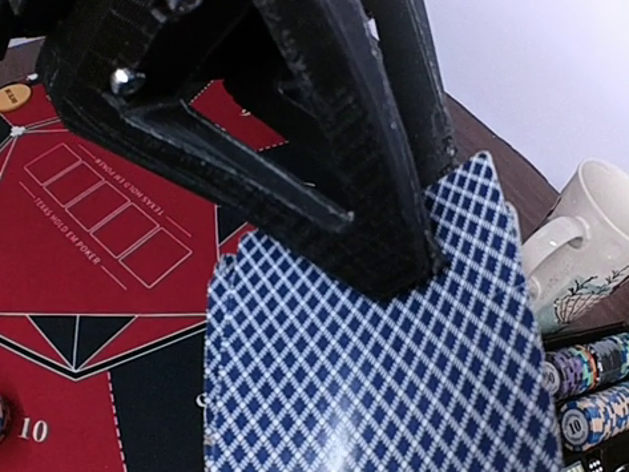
Operator: Estimate the distance between the camera and the spot at (109, 63). Answer in cm. Return JSON.
Robot: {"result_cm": 7.3}
Operator: Determine whether the spot at (512, 403) is located at a distance greater than 8 centimetres from the camera. Return JSON.
Robot: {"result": false}
Operator: What is the direct line distance between the spot at (427, 428) and the spot at (89, 323), in cm? Return JSON.
Robot: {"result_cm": 27.5}
Operator: If I drew a straight line from the spot at (221, 466) to the spot at (442, 432), how long would it be, in cm? Return JSON.
Robot: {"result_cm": 3.9}
Operator: Give me the depth of the spot at (427, 428). Answer in cm. Return JSON.
Robot: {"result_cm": 6.5}
Operator: Looking at this photo, is the spot at (89, 323) or the spot at (221, 466) farther from where the picture was taken? Return JSON.
Robot: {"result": "spot at (89, 323)"}
Operator: Depth to the spot at (442, 432), please. Answer in cm. Return JSON.
Robot: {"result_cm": 6.3}
